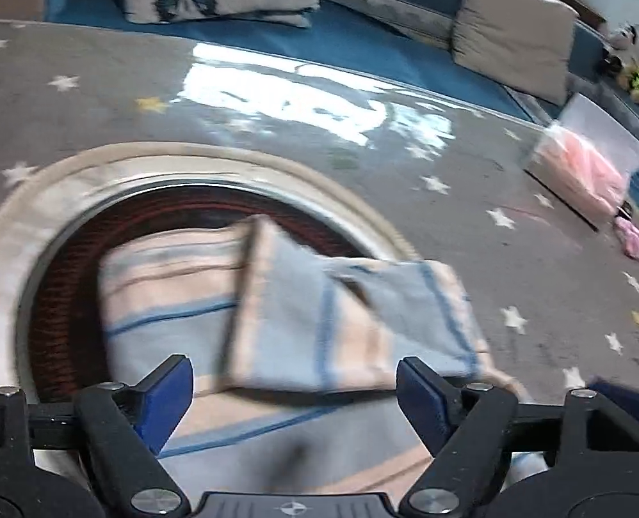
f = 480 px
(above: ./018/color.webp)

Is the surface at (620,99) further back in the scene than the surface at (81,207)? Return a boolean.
true
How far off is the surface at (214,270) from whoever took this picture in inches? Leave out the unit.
9.8
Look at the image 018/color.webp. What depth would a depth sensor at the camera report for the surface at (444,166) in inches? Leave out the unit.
17.6
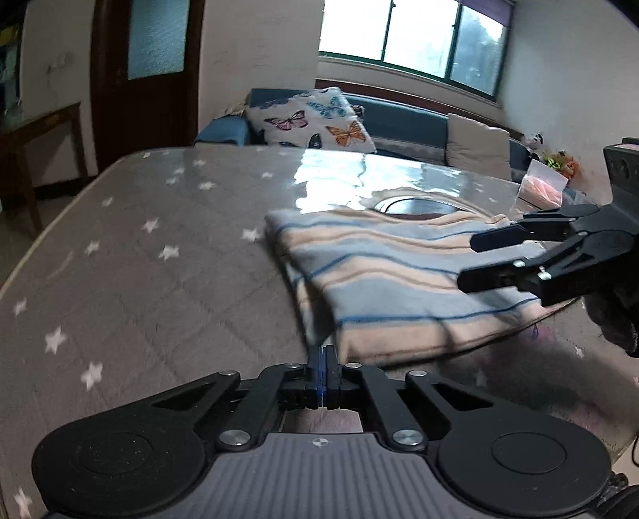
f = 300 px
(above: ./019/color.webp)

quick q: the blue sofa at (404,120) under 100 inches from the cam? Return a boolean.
true
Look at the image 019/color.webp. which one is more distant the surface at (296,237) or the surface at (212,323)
surface at (296,237)
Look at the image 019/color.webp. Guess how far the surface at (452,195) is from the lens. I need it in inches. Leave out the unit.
19.8
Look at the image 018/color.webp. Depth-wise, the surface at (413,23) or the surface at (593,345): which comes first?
surface at (593,345)
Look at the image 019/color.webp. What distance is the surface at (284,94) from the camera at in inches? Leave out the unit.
63.5
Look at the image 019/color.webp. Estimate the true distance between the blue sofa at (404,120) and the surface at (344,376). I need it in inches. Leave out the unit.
81.8
